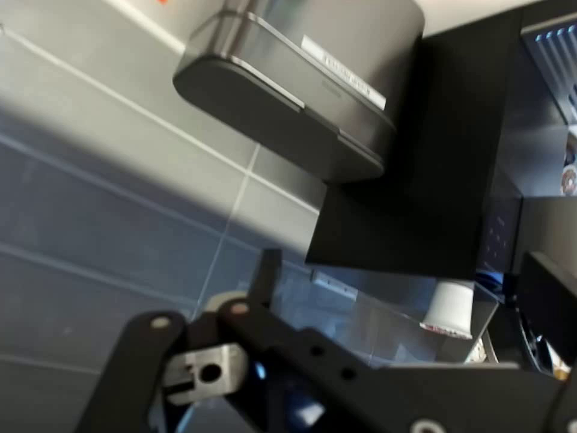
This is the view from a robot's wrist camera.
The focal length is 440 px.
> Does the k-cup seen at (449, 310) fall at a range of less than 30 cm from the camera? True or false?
False
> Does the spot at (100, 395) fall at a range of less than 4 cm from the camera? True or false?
False
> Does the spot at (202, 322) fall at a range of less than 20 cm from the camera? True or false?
True
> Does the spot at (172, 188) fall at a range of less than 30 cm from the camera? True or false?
False
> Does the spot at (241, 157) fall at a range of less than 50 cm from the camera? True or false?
False
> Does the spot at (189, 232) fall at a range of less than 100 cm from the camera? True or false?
True
